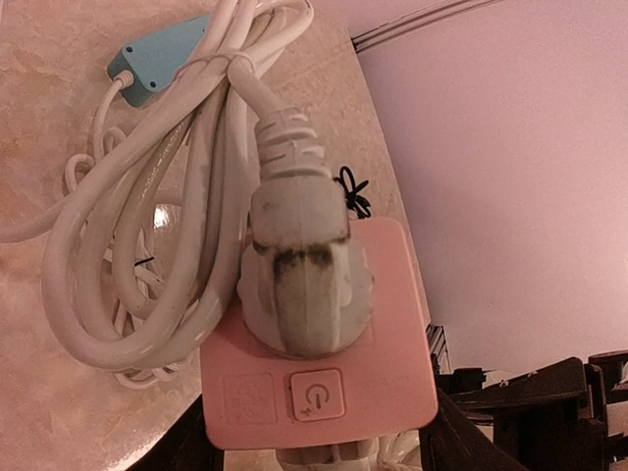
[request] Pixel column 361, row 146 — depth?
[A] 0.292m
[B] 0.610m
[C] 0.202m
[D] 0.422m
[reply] B
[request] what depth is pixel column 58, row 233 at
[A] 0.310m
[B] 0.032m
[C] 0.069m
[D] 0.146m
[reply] C
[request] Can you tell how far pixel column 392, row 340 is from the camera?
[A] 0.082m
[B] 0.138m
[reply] A
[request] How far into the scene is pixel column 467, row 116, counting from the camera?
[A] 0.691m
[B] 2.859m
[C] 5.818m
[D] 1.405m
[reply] A
